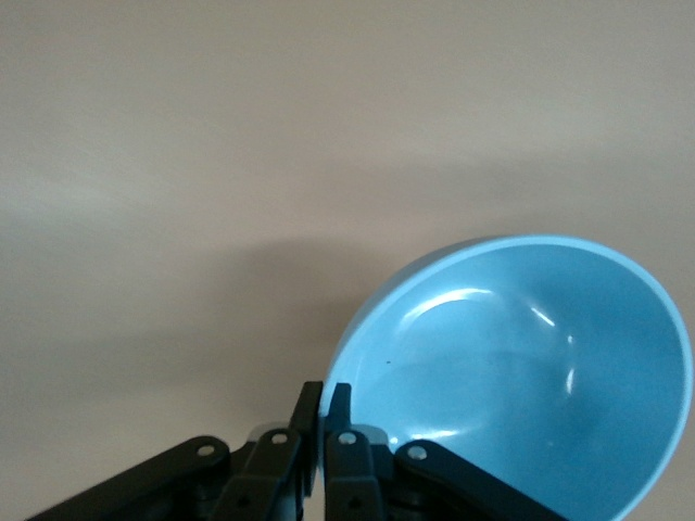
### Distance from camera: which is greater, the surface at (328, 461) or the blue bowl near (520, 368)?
the blue bowl near (520, 368)

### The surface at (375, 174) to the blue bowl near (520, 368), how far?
about 14.1 centimetres

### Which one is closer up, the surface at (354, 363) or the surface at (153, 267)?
the surface at (354, 363)

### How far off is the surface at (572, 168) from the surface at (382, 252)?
about 13.8 centimetres

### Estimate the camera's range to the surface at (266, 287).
about 26.3 centimetres

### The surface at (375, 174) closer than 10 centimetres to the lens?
no

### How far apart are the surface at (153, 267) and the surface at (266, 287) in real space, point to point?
about 6.8 centimetres

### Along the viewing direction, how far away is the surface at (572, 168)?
about 27.7 centimetres

